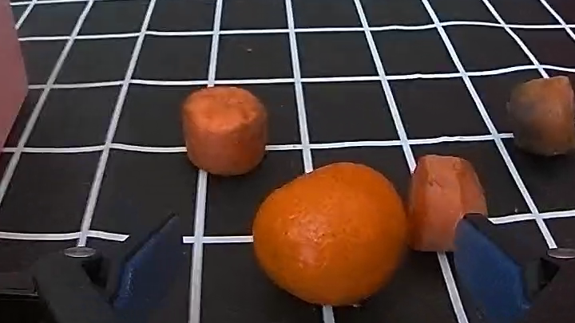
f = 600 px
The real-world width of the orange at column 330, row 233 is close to 1.6 inches.
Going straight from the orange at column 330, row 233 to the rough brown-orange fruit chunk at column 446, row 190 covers 1.7 inches.
